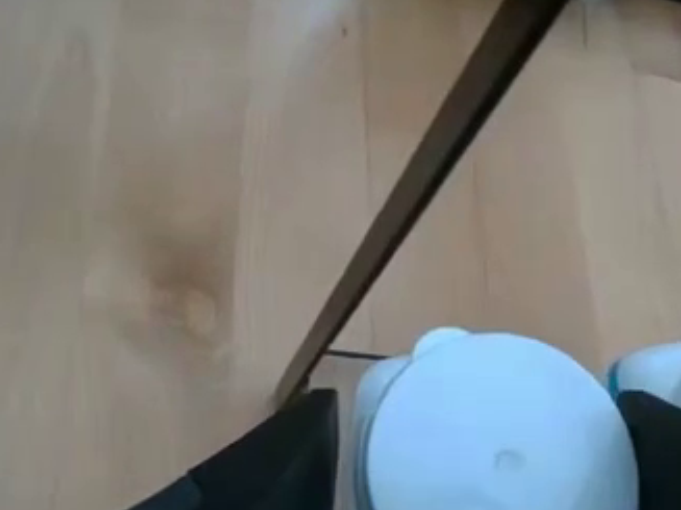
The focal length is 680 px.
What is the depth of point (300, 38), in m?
0.280
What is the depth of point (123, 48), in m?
0.250
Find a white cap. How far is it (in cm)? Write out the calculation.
Position in the image: (500, 465)
Opposite edges: (365, 474), (636, 474)
Apparent size = 636 − 365 = 271 px
Actual size ≈ 3.9 cm
Distance from the camera = focal length × actual size / apparent size = 680 × 3.9 / 271 = 9.8 cm
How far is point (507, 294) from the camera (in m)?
0.266
